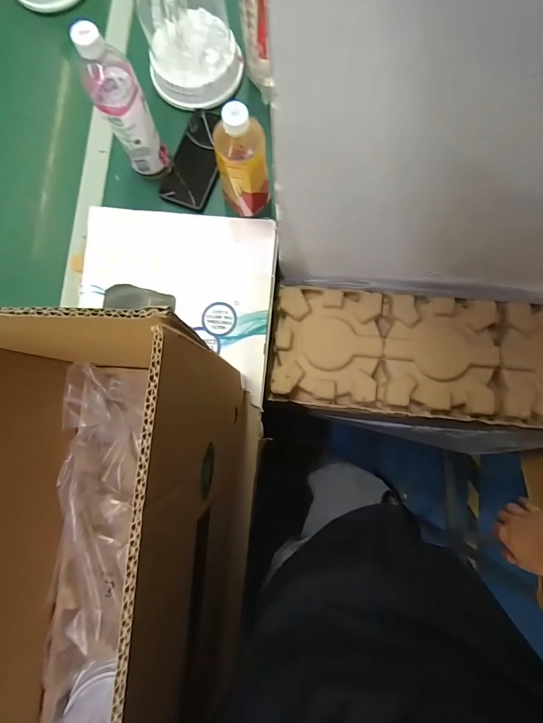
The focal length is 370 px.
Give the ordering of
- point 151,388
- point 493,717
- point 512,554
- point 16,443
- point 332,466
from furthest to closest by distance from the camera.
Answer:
point 332,466 > point 512,554 > point 16,443 > point 493,717 > point 151,388

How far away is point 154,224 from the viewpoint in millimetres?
619

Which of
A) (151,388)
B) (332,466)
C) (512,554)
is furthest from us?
(332,466)

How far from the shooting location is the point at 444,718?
0.243 metres

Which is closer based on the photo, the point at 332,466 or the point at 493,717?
the point at 493,717

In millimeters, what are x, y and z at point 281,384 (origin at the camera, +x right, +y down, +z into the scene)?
(15, 36, 594)

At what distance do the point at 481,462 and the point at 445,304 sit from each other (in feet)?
2.798

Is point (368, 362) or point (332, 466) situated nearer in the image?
point (368, 362)

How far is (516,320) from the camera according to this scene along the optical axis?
58.2 cm

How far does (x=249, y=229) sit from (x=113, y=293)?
0.243 m

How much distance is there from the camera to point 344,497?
56.8 centimetres

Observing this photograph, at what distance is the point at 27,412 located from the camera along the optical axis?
40.8 cm

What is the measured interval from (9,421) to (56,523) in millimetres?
166

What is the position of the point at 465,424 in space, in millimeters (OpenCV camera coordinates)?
(316, 103, 606)

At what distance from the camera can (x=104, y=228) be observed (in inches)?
24.22

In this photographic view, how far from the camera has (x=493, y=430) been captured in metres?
0.617

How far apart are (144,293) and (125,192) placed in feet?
0.600

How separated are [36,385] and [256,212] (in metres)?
0.406

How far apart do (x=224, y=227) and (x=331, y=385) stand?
1.008 feet

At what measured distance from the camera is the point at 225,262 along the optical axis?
600 mm

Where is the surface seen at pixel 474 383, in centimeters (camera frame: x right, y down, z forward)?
(30.9, 3.3, 56.7)

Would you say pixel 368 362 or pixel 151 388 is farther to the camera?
pixel 368 362

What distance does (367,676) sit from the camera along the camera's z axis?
267 millimetres
